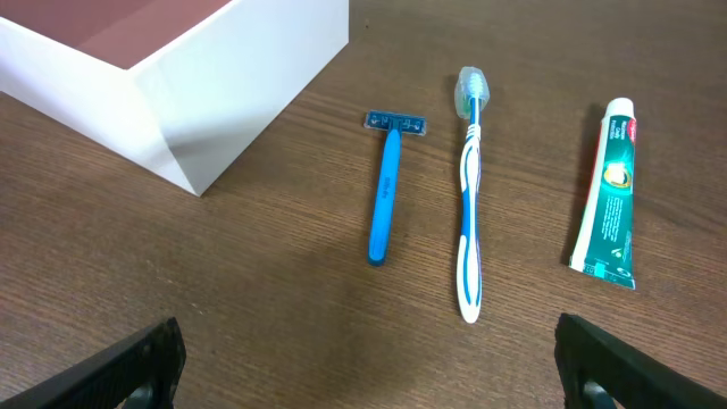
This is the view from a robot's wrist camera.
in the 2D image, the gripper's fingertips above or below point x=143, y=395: above
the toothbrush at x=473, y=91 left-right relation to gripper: right
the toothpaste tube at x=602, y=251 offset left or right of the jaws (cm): right 14
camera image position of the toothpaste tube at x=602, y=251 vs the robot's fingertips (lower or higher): higher
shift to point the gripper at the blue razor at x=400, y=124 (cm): right 3, up 1
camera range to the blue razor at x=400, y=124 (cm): 26
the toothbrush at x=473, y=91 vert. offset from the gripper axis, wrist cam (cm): up 3
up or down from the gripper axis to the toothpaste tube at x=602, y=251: down
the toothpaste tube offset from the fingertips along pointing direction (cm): 11
